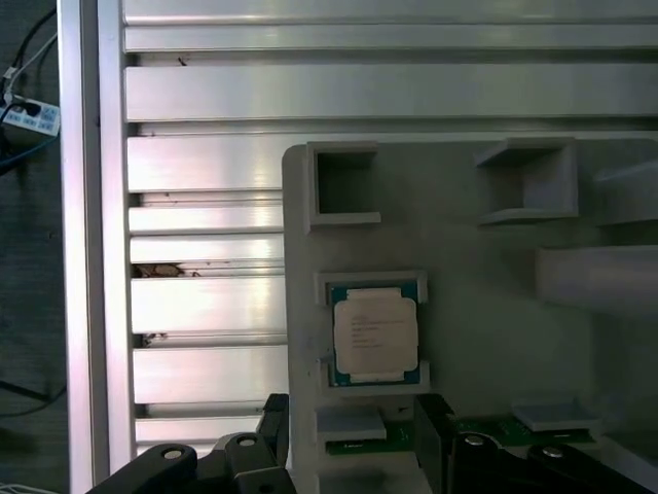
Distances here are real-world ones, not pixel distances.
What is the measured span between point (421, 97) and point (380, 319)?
0.128 metres

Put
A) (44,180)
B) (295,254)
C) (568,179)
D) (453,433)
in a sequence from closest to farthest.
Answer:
(453,433) < (568,179) < (295,254) < (44,180)

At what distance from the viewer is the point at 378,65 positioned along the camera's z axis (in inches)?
9.15

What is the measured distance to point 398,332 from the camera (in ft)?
0.695

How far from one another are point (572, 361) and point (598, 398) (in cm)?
2.7

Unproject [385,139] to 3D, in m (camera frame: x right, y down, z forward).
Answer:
(0.033, -0.065, 0.234)

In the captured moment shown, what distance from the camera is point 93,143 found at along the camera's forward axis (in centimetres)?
23.0

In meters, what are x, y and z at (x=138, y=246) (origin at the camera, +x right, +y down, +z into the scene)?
(-0.107, -0.004, 0.230)

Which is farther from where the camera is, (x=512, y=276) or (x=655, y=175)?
(x=512, y=276)

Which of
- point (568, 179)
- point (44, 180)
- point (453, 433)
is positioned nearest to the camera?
point (453, 433)

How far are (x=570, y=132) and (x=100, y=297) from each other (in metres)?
0.288

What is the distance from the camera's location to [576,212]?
0.188 m

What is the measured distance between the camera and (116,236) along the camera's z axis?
0.229m

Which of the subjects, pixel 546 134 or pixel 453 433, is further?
pixel 546 134

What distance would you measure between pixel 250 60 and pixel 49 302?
3.587 ft

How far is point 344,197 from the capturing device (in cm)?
22.5

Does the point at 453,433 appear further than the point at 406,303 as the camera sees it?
No

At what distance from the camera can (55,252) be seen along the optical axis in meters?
1.052

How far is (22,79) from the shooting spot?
1.047 metres

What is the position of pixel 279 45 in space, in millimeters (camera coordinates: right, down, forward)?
(-28, -119, 232)

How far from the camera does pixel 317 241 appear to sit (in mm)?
225

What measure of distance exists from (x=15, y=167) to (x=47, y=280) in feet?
1.001

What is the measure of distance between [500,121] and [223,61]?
16.3cm
